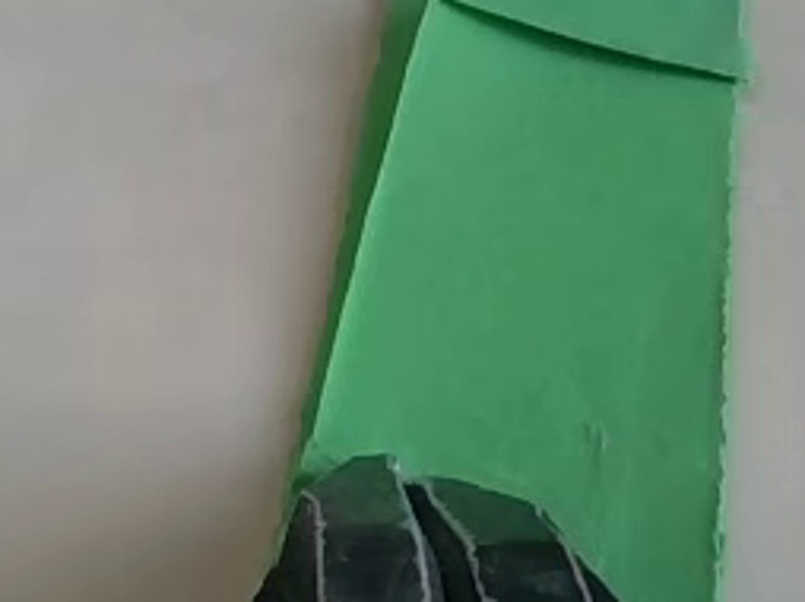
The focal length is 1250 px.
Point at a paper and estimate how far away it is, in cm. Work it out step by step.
Location: (527, 337)
Opposite edges: (357, 168), (730, 185)
Apparent size = sqrt((730 - 357)^2 + (185 - 168)^2) = 373 px
Actual size ≈ 3.8 cm
Depth = focal length * actual size / apparent size = 1250 * 3.8 / 373 = 12.7 cm
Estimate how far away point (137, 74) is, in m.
0.142
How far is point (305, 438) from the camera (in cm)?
11.7
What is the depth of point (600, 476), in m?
0.110
